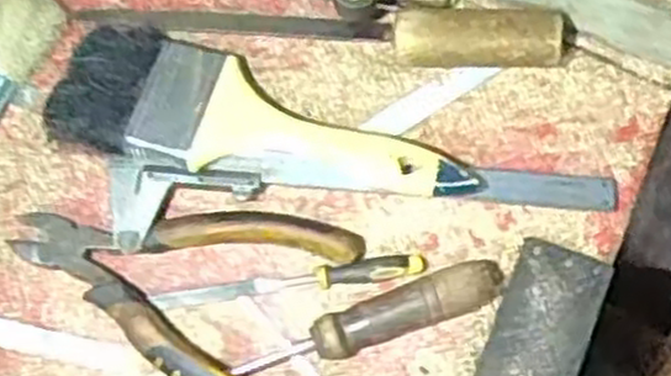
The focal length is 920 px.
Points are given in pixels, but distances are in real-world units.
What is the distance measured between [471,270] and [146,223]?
0.146 metres

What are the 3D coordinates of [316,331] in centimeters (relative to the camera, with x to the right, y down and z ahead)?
(-0.8, 6.3, 40.4)

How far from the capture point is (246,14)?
450mm

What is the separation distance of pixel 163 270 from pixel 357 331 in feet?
0.314

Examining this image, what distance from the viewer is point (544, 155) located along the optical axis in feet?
1.408

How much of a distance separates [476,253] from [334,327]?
7.6cm

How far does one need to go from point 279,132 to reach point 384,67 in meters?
0.062

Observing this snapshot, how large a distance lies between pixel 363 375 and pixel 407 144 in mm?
105

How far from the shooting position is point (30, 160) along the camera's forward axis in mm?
444

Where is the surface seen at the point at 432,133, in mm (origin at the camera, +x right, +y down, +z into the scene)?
(45, -25, 434)

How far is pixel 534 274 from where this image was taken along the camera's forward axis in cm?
41.0

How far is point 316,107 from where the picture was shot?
439 millimetres

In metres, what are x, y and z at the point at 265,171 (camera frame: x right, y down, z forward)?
(-0.032, -0.007, 0.425)

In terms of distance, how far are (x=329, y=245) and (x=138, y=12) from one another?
15.1 centimetres

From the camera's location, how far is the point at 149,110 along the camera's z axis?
1.374 ft

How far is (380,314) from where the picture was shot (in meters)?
0.400

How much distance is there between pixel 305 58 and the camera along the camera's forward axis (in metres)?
0.444

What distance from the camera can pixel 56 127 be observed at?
0.419 m
